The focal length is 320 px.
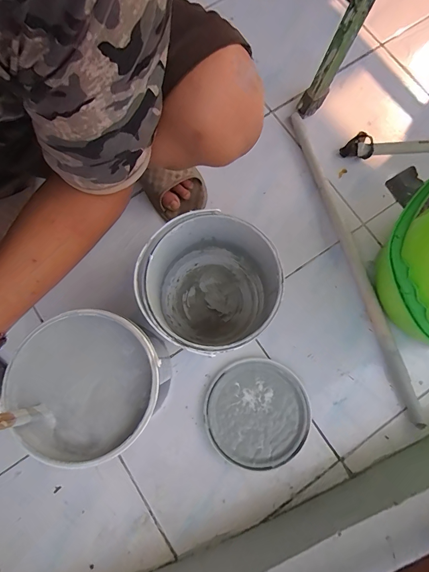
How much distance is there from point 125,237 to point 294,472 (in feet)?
1.654

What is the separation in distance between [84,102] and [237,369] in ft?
1.503

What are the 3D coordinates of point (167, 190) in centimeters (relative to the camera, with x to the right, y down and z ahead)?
(-8.5, -17.6, 58.2)

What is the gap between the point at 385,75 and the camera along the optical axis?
691 mm

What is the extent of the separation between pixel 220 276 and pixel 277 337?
15.0 cm

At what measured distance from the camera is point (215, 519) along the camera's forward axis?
49.6cm

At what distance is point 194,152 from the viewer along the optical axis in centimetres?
29.1

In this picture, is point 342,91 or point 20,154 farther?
point 342,91

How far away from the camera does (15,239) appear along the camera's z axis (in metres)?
0.281

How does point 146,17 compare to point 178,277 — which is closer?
point 146,17

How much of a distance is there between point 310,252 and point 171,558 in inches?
21.92

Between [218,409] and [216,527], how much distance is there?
174 millimetres

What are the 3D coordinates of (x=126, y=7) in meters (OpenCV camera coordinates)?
(-0.042, -0.133, 0.151)

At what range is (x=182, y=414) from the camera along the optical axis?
536 millimetres

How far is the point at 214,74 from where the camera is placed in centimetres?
24.6

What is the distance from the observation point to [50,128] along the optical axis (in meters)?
0.214

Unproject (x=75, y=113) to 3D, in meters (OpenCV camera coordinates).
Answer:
(-0.087, -0.108, 0.199)

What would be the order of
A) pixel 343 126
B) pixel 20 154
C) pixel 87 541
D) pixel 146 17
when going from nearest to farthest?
pixel 146 17, pixel 20 154, pixel 87 541, pixel 343 126

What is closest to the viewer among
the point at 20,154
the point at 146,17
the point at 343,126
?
the point at 146,17

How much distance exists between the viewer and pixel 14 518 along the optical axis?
0.501 m

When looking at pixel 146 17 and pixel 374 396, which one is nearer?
pixel 146 17

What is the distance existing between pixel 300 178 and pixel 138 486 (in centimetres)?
61.9

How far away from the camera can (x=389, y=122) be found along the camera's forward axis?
645 millimetres
